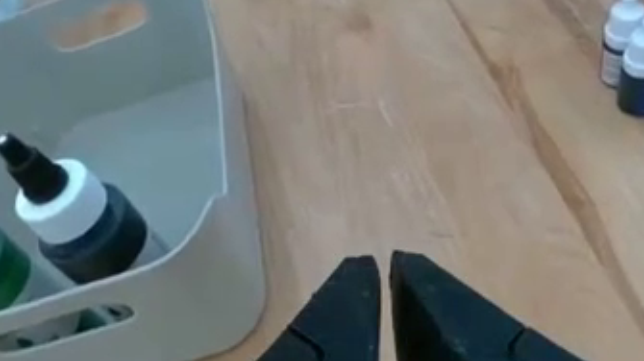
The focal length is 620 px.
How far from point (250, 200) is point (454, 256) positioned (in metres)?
0.098

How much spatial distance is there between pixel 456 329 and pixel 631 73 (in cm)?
24.5

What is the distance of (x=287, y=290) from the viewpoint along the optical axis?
0.939 ft

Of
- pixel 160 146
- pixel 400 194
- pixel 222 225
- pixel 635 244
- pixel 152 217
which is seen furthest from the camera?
pixel 160 146

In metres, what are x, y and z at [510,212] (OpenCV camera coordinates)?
(0.085, 0.014, 0.280)

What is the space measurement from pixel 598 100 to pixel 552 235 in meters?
0.082

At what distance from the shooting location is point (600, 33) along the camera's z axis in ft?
1.092

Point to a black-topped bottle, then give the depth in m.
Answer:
(75, 216), 0.217 m

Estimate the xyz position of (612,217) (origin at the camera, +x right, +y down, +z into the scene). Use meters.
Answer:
(0.123, 0.016, 0.265)

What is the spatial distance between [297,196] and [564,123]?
0.448 ft

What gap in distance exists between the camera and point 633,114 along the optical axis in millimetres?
292

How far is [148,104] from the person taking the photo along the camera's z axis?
1.278 feet

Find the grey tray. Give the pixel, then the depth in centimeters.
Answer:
(204, 123), 36.6 centimeters

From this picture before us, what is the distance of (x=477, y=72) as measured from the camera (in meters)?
0.340

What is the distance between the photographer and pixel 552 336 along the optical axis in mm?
242

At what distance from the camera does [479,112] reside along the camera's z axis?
321 mm

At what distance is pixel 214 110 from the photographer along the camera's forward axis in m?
0.371

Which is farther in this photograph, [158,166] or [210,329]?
[158,166]

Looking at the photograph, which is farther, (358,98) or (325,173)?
(358,98)
